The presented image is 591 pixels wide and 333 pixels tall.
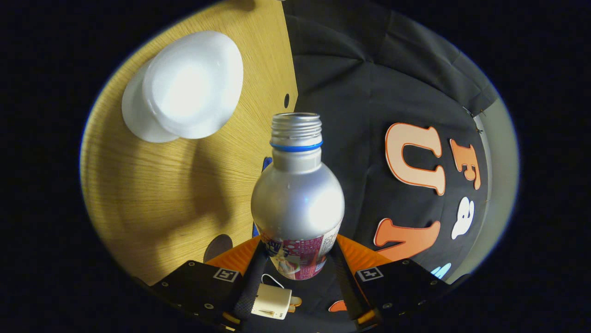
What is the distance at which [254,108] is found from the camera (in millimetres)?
293

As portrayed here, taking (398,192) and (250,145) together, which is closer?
(250,145)

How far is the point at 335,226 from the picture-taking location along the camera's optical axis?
0.09m

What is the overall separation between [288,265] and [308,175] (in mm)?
95

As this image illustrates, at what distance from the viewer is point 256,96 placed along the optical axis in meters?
0.28

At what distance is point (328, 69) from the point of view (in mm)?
565

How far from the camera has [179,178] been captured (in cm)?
13.8

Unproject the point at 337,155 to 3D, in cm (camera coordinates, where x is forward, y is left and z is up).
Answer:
(50.7, -13.9, 5.9)

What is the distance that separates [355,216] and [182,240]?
18.07 inches

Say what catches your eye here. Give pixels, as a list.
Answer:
- dark round coaster [218,247]
- teacup [193,85]
- silver water bottle [297,199]

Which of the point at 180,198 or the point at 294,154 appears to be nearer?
the point at 294,154

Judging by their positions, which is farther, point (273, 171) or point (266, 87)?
point (266, 87)

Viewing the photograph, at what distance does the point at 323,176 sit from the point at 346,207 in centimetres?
41.4

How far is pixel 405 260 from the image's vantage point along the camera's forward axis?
0.06 metres

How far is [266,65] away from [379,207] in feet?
1.88

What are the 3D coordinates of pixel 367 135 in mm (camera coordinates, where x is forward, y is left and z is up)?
(503, -262, 148)

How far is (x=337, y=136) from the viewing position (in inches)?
20.68

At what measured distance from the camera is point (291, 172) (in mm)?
81
